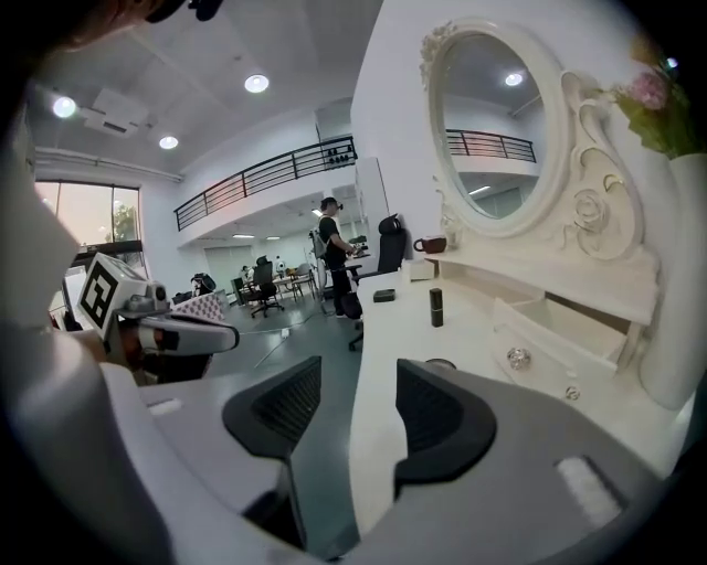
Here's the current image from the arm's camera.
Q: Which has the lower depth value, point 408,288 or point 331,311?
A: point 408,288
Q: Point 220,370 is further than point 494,297 by how much, in m? A rough figure will do. Just the number.
A: 1.05
Q: What depth would a depth sensor at the camera report for point 397,247, in m? A rough figure will do. Just the number.
A: 1.38
Q: So which is further, point 407,204 or point 378,385?
A: point 407,204
